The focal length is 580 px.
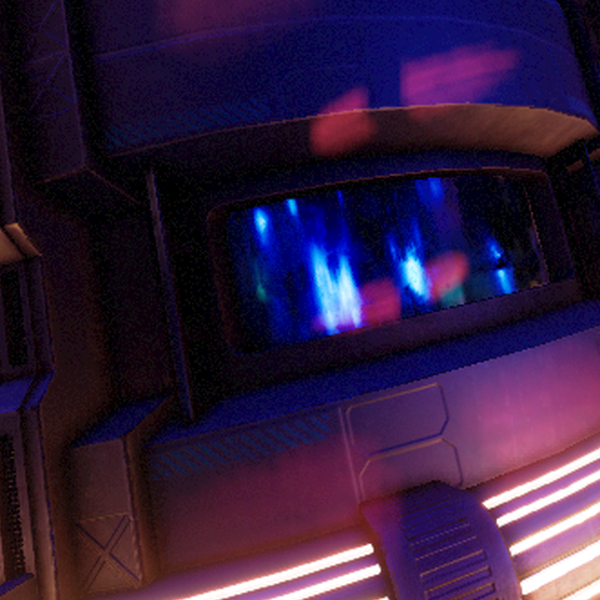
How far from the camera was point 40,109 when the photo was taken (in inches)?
144

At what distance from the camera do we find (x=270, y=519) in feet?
11.2

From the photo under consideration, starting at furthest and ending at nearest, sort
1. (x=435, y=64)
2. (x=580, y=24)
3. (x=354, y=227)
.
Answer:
1. (x=580, y=24)
2. (x=354, y=227)
3. (x=435, y=64)

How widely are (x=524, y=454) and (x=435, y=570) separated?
45.4 inches

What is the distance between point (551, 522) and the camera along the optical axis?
2.91 metres

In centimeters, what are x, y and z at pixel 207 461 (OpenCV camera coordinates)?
(-46, 85, 349)

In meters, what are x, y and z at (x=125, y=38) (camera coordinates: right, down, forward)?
(-1.07, -1.65, 3.66)

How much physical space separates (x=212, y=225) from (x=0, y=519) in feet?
6.43

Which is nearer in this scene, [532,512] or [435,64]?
[532,512]

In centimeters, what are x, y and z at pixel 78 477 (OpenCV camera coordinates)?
(-113, 90, 355)

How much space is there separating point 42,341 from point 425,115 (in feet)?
8.79

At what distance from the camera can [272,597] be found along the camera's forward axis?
2.84 m

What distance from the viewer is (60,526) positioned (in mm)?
3469

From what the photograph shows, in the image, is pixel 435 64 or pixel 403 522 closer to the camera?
pixel 403 522

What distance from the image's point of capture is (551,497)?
9.78 feet

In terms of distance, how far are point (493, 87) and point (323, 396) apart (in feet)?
7.98

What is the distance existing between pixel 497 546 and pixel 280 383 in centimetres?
166

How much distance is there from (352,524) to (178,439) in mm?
1064

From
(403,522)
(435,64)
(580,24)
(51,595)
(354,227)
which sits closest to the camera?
(403,522)

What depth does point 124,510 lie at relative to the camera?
3443 mm

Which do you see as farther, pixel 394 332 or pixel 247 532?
pixel 394 332

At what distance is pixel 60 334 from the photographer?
3694mm

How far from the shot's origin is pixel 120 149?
3.64 metres
